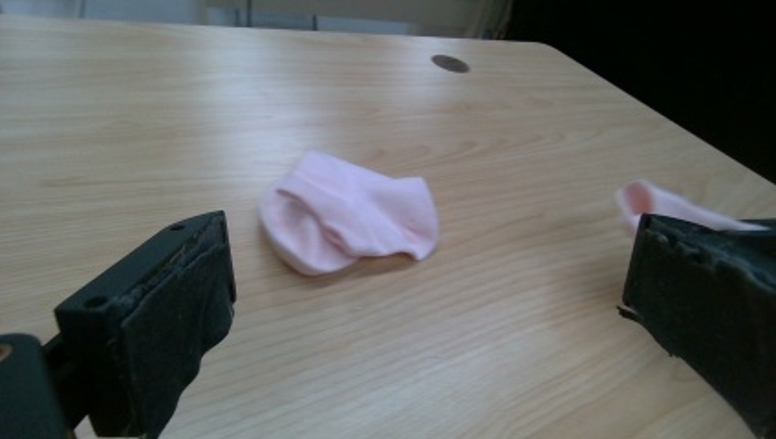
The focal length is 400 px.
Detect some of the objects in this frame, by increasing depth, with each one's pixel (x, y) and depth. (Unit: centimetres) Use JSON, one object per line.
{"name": "pink cloth", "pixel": [328, 213], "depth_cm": 22.0}
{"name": "pink cloth", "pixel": [637, 198], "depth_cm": 23.0}

